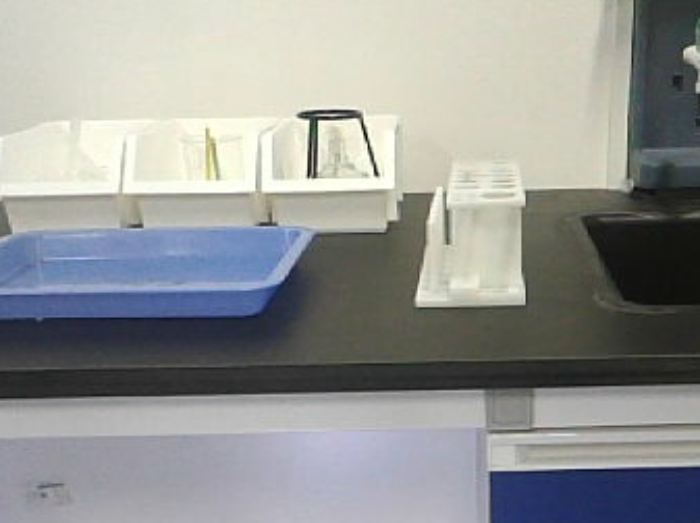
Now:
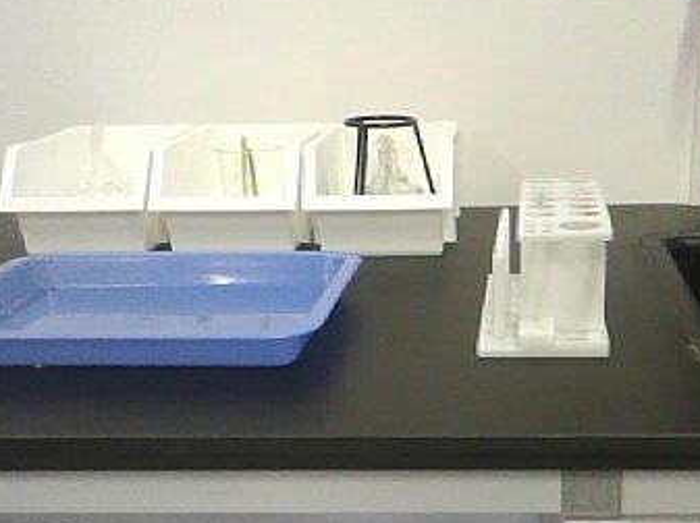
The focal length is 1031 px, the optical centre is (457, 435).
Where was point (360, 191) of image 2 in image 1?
[312, 176]
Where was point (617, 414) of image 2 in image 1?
[528, 344]
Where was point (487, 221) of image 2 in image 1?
[425, 201]
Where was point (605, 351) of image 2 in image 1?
[522, 300]
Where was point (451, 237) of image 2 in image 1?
[394, 216]
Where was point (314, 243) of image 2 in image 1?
[272, 221]
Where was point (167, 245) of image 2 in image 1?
[139, 225]
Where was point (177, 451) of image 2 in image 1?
[164, 379]
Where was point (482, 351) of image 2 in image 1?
[420, 303]
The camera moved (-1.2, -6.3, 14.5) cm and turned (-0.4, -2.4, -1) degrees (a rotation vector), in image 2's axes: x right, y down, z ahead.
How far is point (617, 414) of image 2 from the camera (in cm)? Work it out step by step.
Match in image 1: (528, 344)
Lens distortion: small
With the camera's turn undone = (528, 344) rotated by (0.4, 2.4, 1) degrees = (573, 338)
Disparity in y = 338 − 414 = -76 px
Pixels from centre = 338 − 435 = -97 px
Depth = (focal length × move down − pixels from centre × move ahead) ÷ disparity = (1031 × (-6.3) − (-97) × 14.5) ÷ (-76) = (-6495.3 − (-1406.5)) ÷ (-76) = -5088.8 ÷ (-76) = 67.0 cm
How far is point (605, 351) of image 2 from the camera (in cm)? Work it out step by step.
Match in image 1: (522, 300)
Lens distortion: small
With the camera's turn undone = (522, 300) rotated by (0.4, 2.4, 1) degrees = (568, 294)
Disparity in y = 294 − 351 = -57 px
Pixels from centre = 294 − 435 = -141 px
Depth = (focal length × move down − pixels from centre × move ahead) ÷ disparity = (1031 × (-6.3) − (-141) × 14.5) ÷ (-57) = (-6495.3 − (-2044.5)) ÷ (-57) = -4450.8 ÷ (-57) = 78.1 cm
